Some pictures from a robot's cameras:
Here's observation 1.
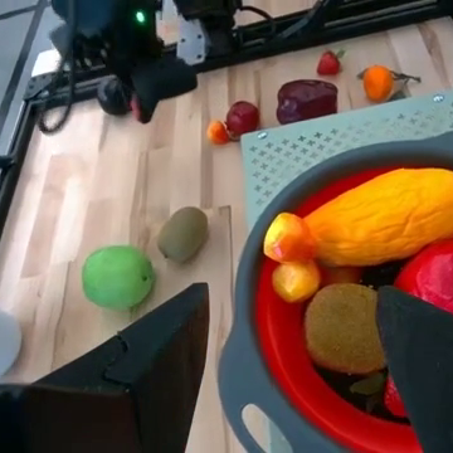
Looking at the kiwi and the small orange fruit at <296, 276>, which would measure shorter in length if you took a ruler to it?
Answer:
the small orange fruit
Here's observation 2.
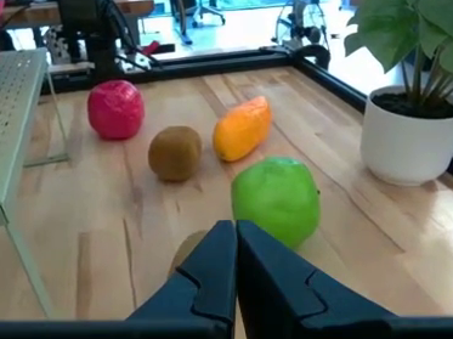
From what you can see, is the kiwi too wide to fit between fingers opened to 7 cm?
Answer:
no
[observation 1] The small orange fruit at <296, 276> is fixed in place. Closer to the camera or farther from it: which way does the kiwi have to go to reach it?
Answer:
closer
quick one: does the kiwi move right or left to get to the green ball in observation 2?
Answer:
right
